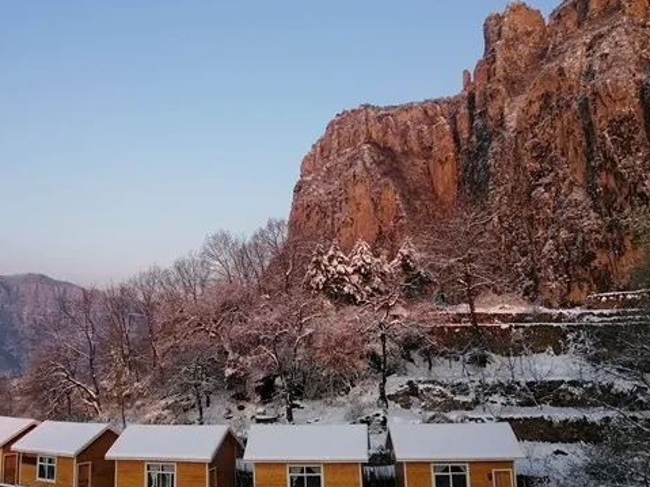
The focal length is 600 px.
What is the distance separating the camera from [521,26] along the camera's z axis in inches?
2932

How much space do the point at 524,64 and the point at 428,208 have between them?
69.0ft

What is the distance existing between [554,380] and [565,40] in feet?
157

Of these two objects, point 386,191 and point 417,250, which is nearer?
point 417,250

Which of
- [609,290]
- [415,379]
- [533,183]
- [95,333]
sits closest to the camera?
[415,379]

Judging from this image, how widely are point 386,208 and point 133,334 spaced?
40644 millimetres

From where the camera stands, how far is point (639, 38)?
57313 millimetres

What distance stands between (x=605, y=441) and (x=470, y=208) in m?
30.8

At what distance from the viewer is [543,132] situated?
205 feet

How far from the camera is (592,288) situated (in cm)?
5256

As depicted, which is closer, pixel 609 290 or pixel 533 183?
pixel 609 290

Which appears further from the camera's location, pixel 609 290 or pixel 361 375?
pixel 609 290

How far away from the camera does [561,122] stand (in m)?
60.4

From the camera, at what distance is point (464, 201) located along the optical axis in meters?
68.7

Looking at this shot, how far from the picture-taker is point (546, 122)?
62.6m

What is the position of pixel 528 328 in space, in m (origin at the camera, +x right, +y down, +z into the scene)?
(12.12, 5.12, 37.04)

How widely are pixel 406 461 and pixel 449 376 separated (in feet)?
44.3

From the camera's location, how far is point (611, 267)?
51.6 metres

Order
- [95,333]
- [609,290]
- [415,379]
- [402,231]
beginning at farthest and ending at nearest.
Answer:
1. [402,231]
2. [609,290]
3. [95,333]
4. [415,379]

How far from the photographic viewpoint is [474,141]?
252 feet

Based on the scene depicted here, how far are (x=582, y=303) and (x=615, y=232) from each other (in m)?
6.48

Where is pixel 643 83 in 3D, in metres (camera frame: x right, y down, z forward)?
(27.58, -13.94, 54.24)

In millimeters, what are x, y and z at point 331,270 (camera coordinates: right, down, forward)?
(384, 1733, 38401)
